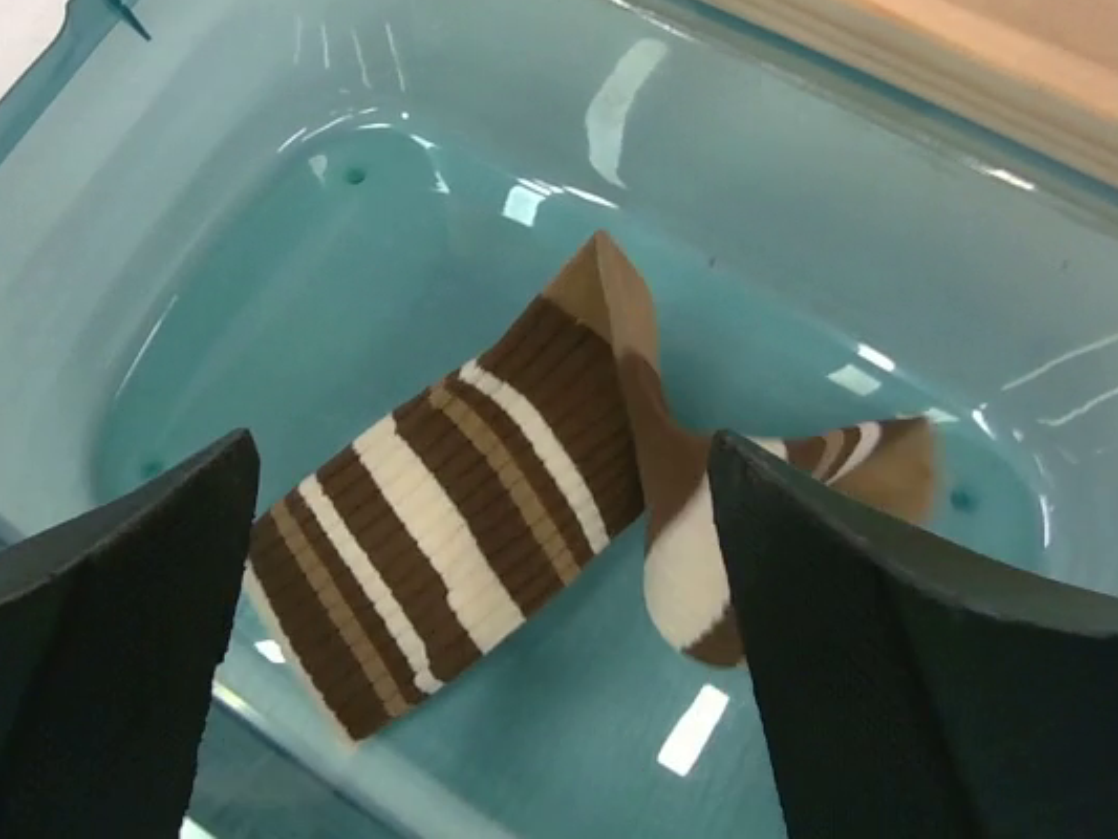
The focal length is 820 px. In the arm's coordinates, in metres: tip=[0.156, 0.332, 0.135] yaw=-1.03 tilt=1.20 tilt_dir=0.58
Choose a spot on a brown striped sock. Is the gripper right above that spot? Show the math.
Brown striped sock: at (477, 498)
Where the gripper would land: (514, 519)
Offset right in the picture ~ -0.012 m
Offset up in the picture ~ 0.007 m
Picture right, in the arm's axes = (cos(yaw), sin(yaw)) = (cos(-1.03), sin(-1.03)) = (0.515, -0.857)
Picture up, in the arm's axes = (-sin(yaw), cos(yaw)) = (0.857, 0.515)
Move = offset right * picture right + offset up * picture up = -0.012 * (0.515, -0.857) + 0.007 * (0.857, 0.515) = (0.000, 0.014) m
Goal = tip + move = (0.156, 0.332) + (0.000, 0.014) = (0.156, 0.346) m
Distance to move = sqrt(0.000**2 + 0.014**2) = 0.014 m
Lined up (within 0.02 m)? 0.014 < 0.02, so yes
